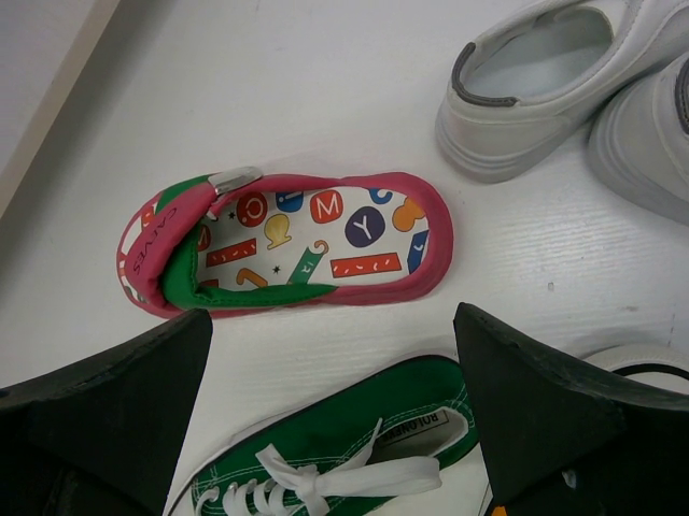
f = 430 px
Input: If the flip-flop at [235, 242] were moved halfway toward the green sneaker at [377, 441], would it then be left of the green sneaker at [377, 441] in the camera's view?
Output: Yes.
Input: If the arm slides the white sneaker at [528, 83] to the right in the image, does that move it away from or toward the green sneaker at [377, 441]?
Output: Away from.
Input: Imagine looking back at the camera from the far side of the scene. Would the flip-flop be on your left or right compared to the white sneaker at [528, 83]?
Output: Right.
